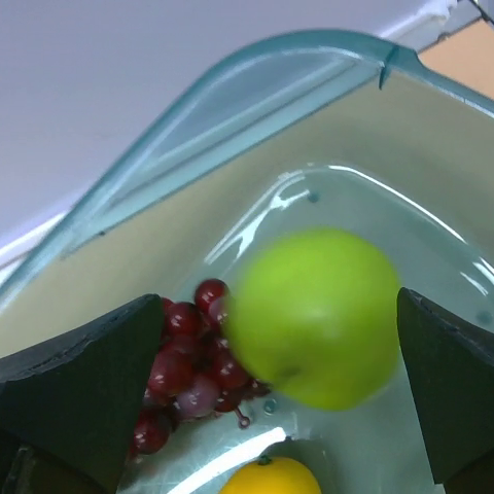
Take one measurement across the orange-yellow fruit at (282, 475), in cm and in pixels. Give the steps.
Physical span ≈ 4.0 cm
Edge pixels: (232, 475), (314, 475)
Span in the image = 314 - 232 = 82 px
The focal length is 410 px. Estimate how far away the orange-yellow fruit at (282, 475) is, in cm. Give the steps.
Distance from the camera = focal length × physical span / span in the image = 410 × 4.0 / 82 = 20.0 cm
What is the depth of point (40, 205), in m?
0.31
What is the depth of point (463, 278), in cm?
24.6
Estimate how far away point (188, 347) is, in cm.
19.8
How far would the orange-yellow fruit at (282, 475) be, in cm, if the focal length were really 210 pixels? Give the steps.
Distance from the camera = focal length × physical span / span in the image = 210 × 4.0 / 82 = 10.2 cm
